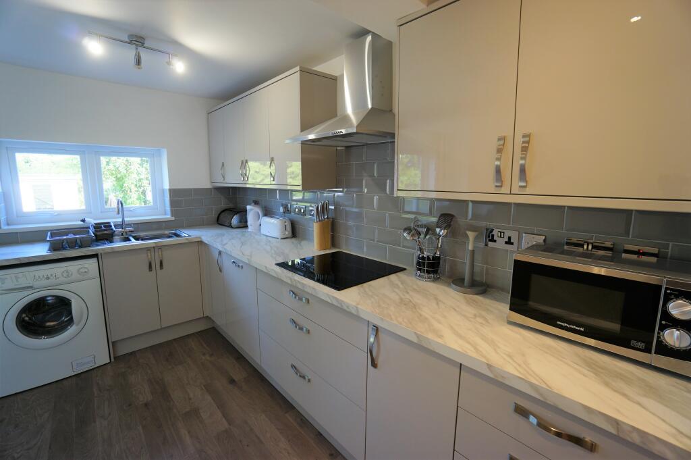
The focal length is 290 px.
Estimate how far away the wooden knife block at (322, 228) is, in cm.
219.0
